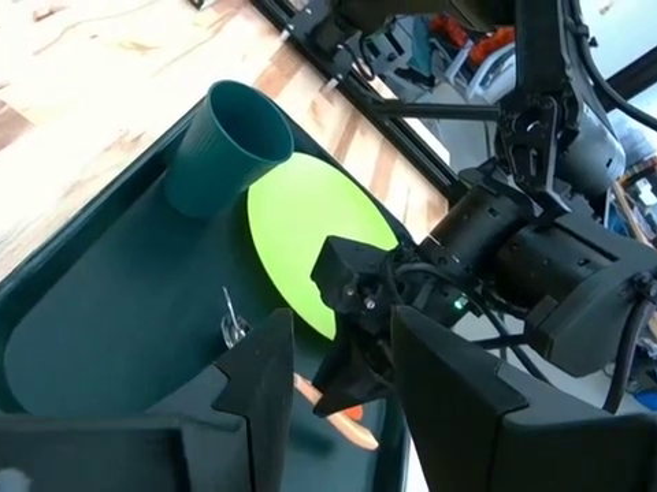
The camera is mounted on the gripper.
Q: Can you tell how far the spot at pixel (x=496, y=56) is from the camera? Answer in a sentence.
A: The spot at pixel (x=496, y=56) is at a depth of 3.014 m.
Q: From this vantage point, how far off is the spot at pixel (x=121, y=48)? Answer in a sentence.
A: The spot at pixel (x=121, y=48) has a depth from the camera of 0.447 m.
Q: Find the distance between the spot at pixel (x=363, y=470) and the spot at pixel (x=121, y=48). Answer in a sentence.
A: distance from the spot at pixel (x=363, y=470) to the spot at pixel (x=121, y=48) is roughly 0.479 m
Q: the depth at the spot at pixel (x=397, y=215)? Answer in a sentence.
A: In this image, the depth of the spot at pixel (x=397, y=215) is roughly 0.690 m.
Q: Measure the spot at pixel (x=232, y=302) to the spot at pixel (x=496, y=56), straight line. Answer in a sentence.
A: Taking depth into account, the spot at pixel (x=232, y=302) and the spot at pixel (x=496, y=56) are 3.170 m apart.
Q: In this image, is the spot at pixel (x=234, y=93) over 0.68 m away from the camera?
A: No.
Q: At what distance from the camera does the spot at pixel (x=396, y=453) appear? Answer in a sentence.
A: From the lens, the spot at pixel (x=396, y=453) is about 0.414 m away.
